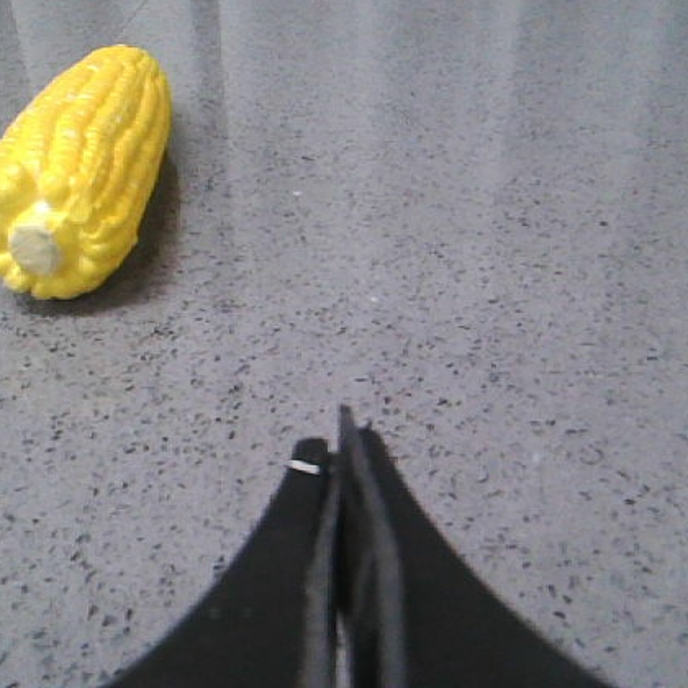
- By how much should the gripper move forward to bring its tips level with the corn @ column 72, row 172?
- 13.1cm
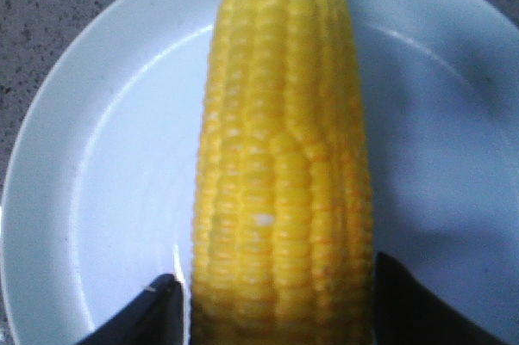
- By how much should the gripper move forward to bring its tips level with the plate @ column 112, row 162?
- 5.2cm
